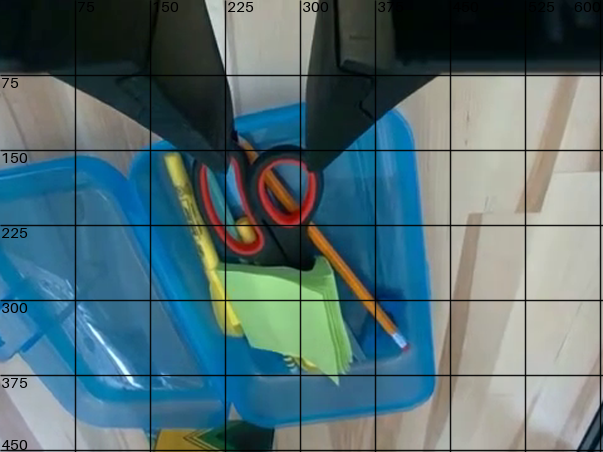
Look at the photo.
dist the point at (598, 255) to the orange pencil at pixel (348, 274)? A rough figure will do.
17 cm
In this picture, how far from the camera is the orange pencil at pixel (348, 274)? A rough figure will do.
26 cm
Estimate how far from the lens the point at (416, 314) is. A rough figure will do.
28 cm
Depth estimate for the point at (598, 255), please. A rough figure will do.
26 cm
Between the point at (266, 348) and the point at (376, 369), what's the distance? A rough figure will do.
9 cm
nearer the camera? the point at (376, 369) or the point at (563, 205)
the point at (563, 205)
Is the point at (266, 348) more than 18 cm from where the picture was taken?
yes
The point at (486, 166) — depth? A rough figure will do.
23 cm
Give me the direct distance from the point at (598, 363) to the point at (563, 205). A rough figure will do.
16 cm
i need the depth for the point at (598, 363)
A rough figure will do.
31 cm
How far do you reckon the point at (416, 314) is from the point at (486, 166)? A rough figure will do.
11 cm
